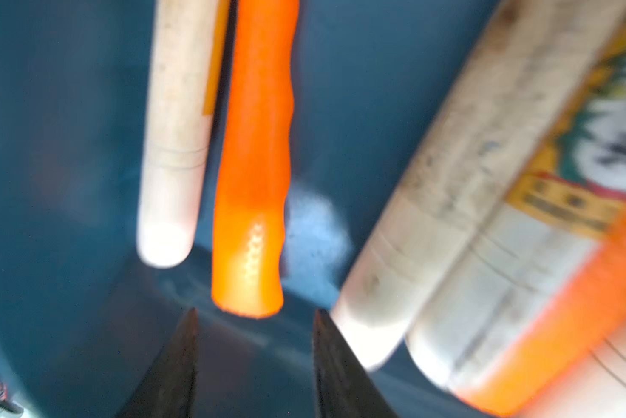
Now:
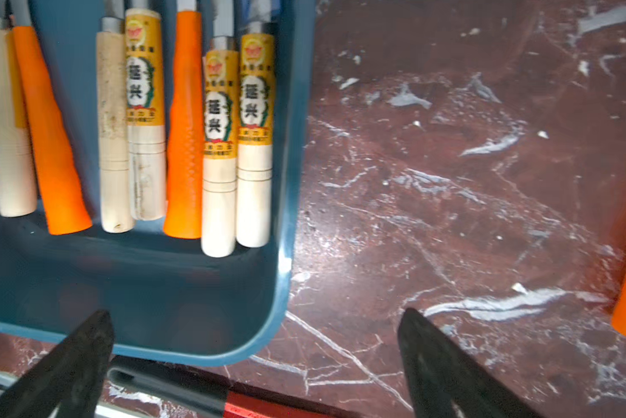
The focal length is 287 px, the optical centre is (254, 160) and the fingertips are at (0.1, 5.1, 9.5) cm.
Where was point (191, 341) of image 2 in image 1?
out of view
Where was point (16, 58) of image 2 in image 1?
out of view
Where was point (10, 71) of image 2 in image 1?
out of view
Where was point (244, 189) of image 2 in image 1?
out of view
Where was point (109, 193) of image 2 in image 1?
[379, 310]
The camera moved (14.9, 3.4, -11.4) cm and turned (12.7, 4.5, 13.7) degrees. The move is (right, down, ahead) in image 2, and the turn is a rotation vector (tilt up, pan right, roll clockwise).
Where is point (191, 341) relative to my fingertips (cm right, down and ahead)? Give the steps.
In image 1: out of view, so can't triangulate
Estimated depth ~ 16.9 cm
Right of the camera ~ -3.7 cm
Down from the camera ~ 10.0 cm
Offset = (right, down, depth) - fingertips = (-3.7, 10.0, 16.9) - (0.1, 5.1, 9.5) = (-3.8, 4.9, 7.4) cm
Is that point where the fingertips would close? no
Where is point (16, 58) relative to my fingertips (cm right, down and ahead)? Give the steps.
In image 1: out of view, so can't triangulate
Estimated depth ~ 20.7 cm
Right of the camera ~ -17.2 cm
Down from the camera ~ -6.8 cm
Offset = (right, down, depth) - fingertips = (-17.2, -6.8, 20.7) - (0.1, 5.1, 9.5) = (-17.3, -11.9, 11.2) cm
Is that point where the fingertips would close? no
